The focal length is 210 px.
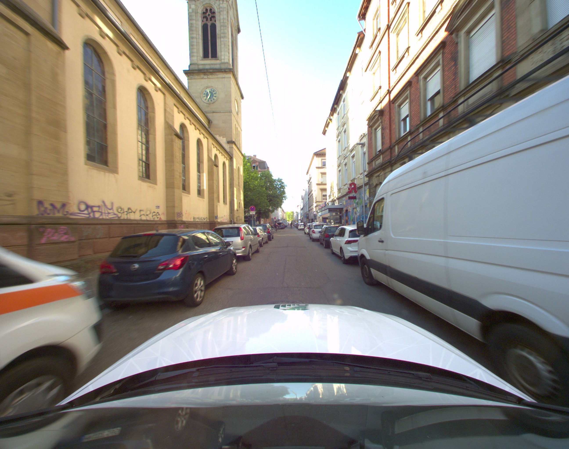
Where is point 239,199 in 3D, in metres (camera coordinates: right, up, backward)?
(-5.99, 2.81, -25.93)

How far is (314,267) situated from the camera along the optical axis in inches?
287

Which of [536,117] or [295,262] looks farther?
[295,262]

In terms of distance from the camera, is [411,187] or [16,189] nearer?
[411,187]

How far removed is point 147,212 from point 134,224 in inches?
42.3

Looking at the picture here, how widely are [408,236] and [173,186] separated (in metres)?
11.7

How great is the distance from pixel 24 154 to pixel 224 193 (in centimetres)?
1757

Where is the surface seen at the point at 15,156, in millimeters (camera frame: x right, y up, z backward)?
(-6179, 1484, -4812)

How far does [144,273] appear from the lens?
3.66 meters

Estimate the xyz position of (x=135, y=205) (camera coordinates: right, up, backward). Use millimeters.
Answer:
(-6602, 762, -9194)

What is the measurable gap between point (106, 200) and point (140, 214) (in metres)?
1.76

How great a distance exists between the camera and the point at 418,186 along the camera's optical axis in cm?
311

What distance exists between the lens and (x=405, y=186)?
3.43m

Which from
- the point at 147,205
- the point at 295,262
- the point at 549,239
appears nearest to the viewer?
the point at 549,239

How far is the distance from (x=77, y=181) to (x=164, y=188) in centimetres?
473

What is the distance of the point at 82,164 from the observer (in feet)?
22.6

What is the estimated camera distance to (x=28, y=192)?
5.09 meters

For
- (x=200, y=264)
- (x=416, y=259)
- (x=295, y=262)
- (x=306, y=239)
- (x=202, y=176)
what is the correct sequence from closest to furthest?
(x=416, y=259) < (x=200, y=264) < (x=295, y=262) < (x=202, y=176) < (x=306, y=239)

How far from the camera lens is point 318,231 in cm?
1769

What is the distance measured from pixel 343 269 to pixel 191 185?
1196 cm

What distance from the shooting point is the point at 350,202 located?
20.2m

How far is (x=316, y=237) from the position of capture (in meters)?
17.6

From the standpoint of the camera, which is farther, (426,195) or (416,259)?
(416,259)
